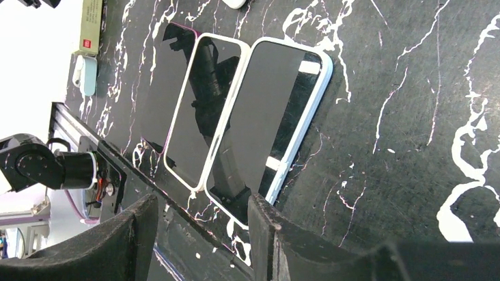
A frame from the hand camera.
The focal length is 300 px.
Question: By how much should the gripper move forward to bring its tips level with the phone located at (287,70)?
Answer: Around 4.6 inches forward.

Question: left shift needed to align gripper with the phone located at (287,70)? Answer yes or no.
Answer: no

